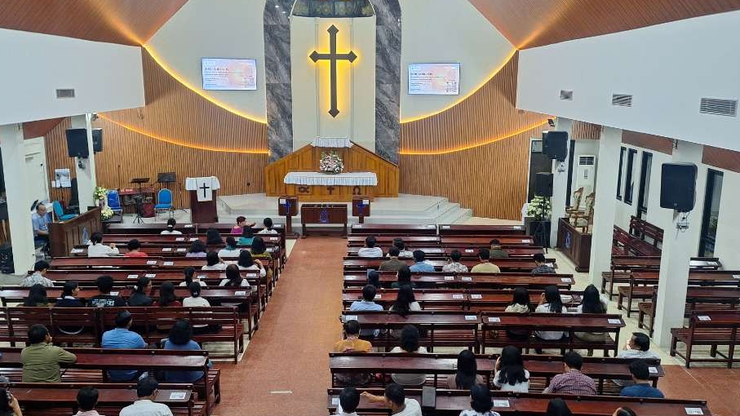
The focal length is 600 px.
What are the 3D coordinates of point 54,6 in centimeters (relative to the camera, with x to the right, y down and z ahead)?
(-532, -340, 1003)

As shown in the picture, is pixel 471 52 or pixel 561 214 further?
pixel 471 52

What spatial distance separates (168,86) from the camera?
16021 mm

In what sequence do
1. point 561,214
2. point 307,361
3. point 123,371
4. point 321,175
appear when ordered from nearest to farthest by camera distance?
1. point 123,371
2. point 307,361
3. point 561,214
4. point 321,175

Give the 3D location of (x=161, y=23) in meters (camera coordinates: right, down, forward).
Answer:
(-5.44, -4.81, 15.50)

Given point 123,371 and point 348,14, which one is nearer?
point 123,371

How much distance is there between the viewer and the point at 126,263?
911 centimetres

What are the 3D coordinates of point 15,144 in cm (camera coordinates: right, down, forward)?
(-584, -104, 982)

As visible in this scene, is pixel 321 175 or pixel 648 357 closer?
pixel 648 357

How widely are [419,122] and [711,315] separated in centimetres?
1046

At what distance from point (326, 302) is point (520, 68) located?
8.35 m

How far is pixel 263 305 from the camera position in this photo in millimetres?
9285

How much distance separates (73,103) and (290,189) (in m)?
5.87

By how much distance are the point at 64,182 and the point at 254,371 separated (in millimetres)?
9475

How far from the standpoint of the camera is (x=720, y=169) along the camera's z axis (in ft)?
34.6

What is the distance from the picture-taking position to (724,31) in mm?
6217

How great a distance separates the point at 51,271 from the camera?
29.4 ft

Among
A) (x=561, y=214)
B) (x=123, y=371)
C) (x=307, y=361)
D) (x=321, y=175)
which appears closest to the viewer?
(x=123, y=371)

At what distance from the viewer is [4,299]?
306 inches

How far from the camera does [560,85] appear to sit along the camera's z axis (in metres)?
11.5

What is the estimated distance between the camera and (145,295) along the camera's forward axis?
7.32m

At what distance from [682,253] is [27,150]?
13.0 metres

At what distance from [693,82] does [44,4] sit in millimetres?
9659
